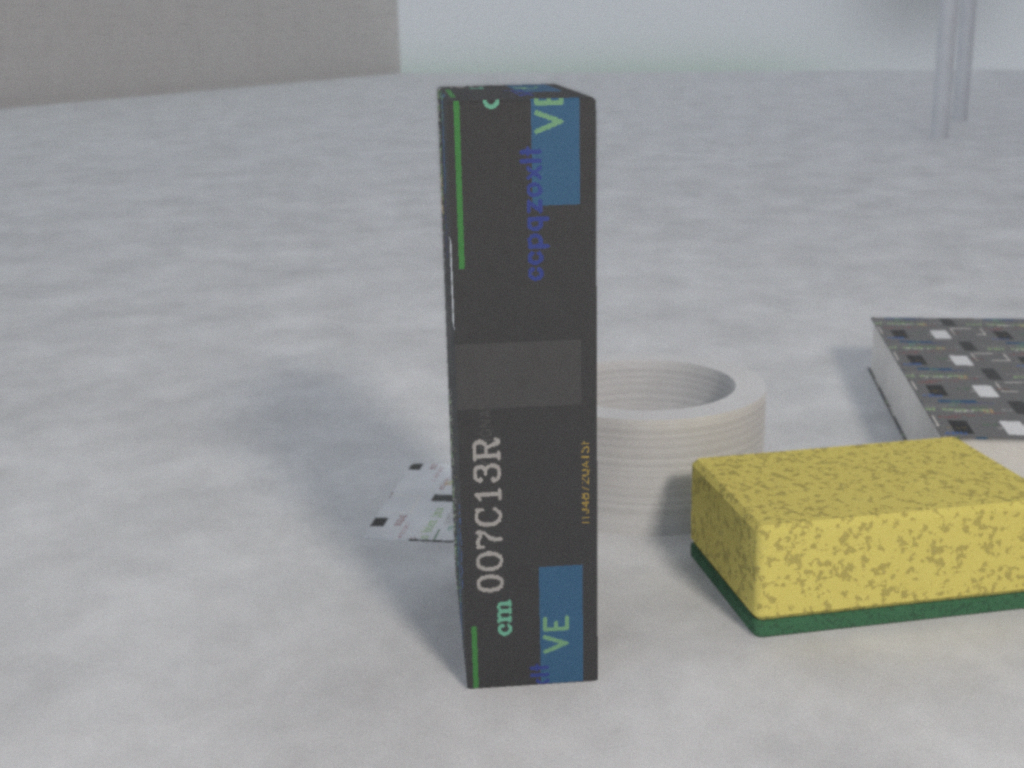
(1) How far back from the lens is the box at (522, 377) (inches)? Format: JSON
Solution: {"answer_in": 13.7}
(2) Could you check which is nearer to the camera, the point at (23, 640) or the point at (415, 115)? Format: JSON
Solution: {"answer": "point at (23, 640)"}
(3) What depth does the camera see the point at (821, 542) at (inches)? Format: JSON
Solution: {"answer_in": 15.6}
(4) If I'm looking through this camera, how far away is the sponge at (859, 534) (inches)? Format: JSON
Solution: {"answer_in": 15.7}
